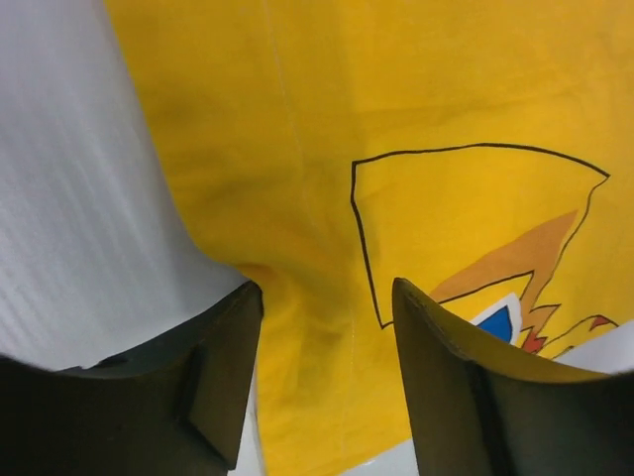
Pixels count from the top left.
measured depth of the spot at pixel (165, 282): 5.0 in
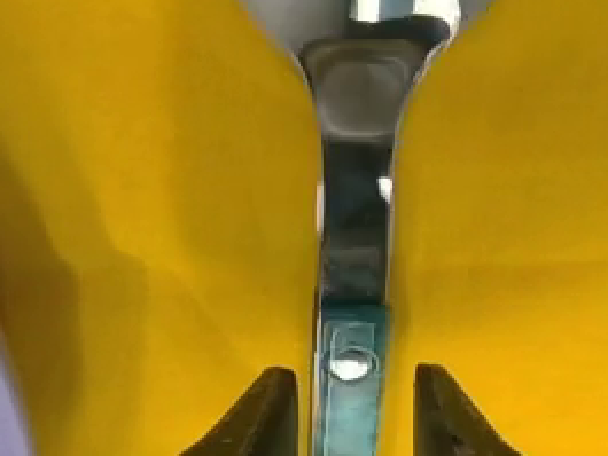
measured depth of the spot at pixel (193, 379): 6.6 in
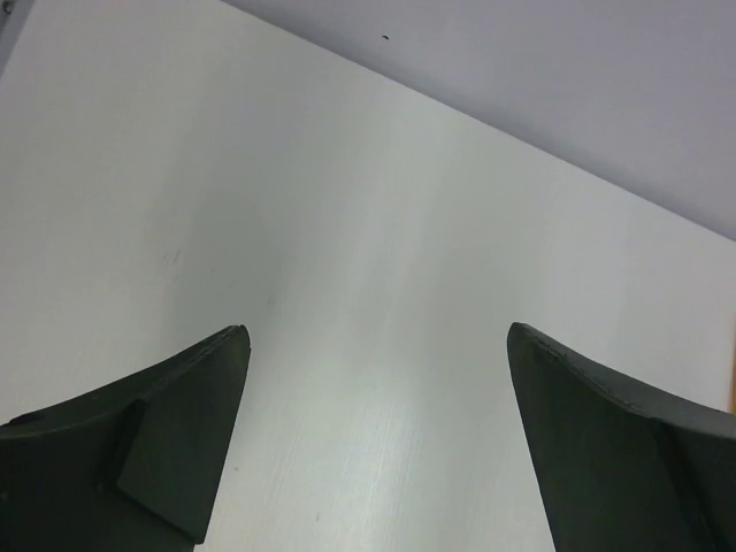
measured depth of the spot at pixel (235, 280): 15.6 in
